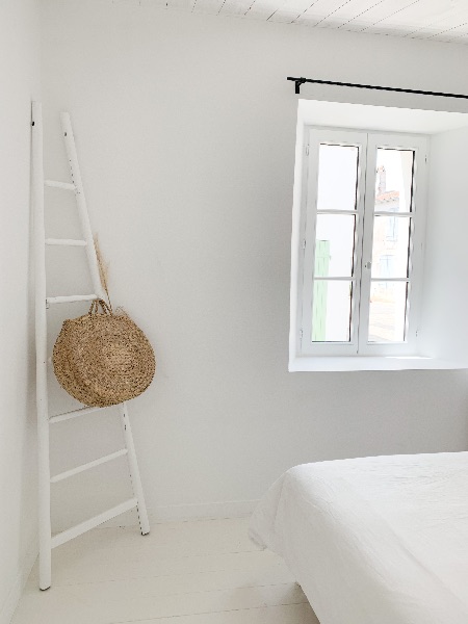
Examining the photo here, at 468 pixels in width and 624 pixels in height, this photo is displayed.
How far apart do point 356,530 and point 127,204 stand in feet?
5.82

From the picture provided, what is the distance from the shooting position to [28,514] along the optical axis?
249 centimetres

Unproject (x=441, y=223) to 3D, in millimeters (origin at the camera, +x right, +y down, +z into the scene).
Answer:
(1248, -535, 3418)

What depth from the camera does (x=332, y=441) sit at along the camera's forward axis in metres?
3.05

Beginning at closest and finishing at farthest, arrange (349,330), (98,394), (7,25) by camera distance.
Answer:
(7,25)
(98,394)
(349,330)

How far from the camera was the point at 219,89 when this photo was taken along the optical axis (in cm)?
275

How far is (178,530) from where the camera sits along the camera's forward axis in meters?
2.78

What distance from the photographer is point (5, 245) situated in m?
2.01

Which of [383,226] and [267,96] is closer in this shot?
[267,96]

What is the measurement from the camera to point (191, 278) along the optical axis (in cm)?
281

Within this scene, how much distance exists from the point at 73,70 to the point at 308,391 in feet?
6.34

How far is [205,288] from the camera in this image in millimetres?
2828

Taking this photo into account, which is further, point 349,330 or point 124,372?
point 349,330

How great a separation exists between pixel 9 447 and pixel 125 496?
83 cm

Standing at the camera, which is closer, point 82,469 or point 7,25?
point 7,25

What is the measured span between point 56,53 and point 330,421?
2243 millimetres

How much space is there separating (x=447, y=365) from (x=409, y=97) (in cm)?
149

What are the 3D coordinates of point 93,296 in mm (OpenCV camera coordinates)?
(-648, -69, 2613)

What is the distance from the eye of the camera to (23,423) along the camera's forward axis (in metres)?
2.40

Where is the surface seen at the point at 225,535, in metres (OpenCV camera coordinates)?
(-0.04, 1.08, 2.76)

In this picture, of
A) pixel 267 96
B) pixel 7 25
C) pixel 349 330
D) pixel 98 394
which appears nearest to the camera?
pixel 7 25

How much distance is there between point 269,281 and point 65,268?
1.01 metres

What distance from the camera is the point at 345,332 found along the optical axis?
11.4ft
